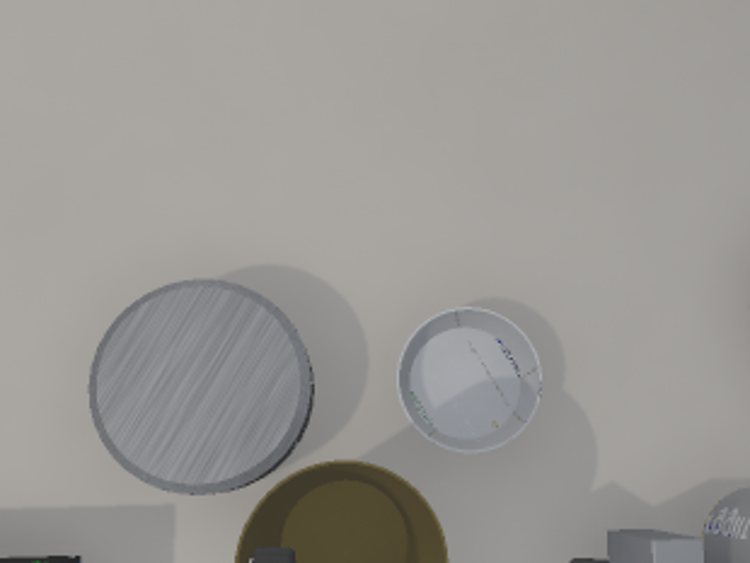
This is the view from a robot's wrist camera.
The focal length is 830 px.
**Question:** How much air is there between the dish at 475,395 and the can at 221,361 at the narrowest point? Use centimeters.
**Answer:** 3.4cm

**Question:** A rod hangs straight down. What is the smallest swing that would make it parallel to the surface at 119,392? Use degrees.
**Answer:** 90 deg

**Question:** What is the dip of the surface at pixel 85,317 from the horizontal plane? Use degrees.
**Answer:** 0 deg

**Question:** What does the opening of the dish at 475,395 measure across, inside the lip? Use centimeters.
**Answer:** 6.0cm

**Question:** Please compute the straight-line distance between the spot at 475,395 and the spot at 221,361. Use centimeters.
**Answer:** 10.9cm

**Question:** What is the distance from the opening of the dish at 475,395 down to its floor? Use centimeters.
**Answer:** 1.4cm

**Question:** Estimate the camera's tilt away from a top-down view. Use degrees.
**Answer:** 13 deg

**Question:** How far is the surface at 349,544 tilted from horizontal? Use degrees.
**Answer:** 0 deg

